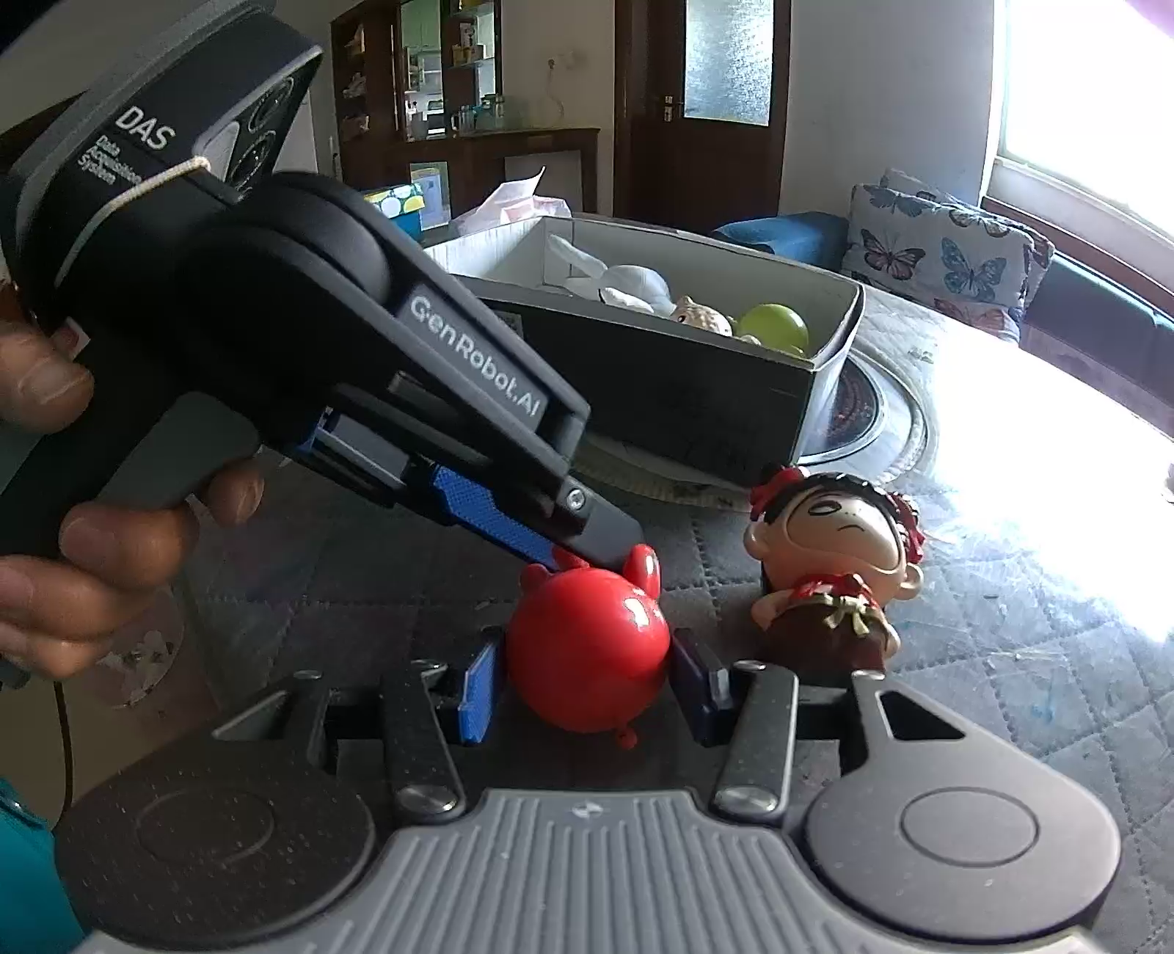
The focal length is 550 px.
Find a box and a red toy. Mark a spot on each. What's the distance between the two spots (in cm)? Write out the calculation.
Box: pixel (719, 405), depth: about 24.0 cm
Red toy: pixel (588, 634), depth: about 12.1 cm
Gap in the image plane: about 9.5 cm
Depth gap = 24.0 - 12.1 = 11.9 cm
Total distance = sqrt(gap in the image plane^2 + depth gap^2) = sqrt(9.5^2 + 11.9^2) = 15.2 cm
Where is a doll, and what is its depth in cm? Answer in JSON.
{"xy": [833, 541], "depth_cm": 16.3}
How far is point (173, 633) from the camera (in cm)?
18.4
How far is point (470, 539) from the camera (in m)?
0.231
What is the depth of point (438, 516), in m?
0.179
